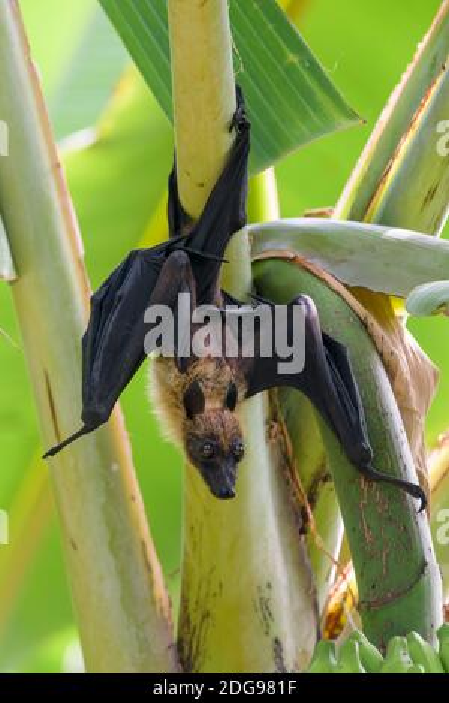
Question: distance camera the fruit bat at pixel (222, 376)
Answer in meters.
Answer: Roughly 1.302 m

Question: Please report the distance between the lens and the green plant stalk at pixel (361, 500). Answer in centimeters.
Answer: Roughly 121.6 cm

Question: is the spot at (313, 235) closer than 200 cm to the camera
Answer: Yep

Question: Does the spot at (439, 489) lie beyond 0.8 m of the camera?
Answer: Yep

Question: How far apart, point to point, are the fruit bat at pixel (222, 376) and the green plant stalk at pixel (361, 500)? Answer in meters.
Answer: Roughly 0.146 m

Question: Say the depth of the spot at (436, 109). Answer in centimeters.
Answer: Roughly 134.6 cm

